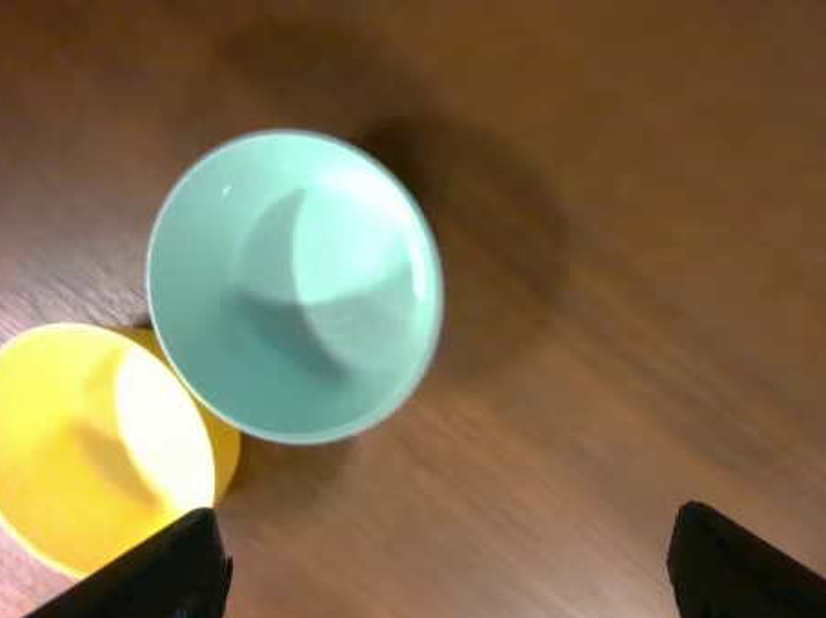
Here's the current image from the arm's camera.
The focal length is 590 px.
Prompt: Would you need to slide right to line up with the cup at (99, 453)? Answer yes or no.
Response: no

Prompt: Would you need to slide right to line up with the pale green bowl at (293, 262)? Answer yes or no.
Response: no

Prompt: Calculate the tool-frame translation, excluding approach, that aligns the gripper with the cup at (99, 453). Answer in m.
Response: left: 0.19 meters and down: 0.13 meters

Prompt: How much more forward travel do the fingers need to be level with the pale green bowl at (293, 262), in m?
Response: 0.20 meters

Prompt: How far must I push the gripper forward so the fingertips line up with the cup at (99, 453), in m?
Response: 0.18 meters

